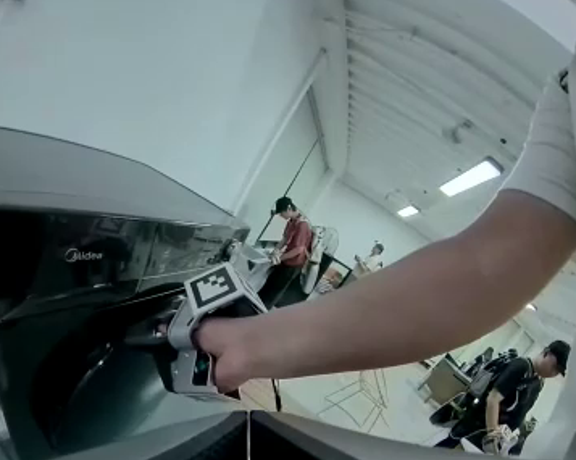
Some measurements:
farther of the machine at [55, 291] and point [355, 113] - Point [355, 113]
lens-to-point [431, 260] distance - 0.21 m
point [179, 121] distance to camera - 1.19 m
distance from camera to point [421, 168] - 3.53 m
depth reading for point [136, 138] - 0.99 m
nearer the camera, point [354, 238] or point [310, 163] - Point [310, 163]
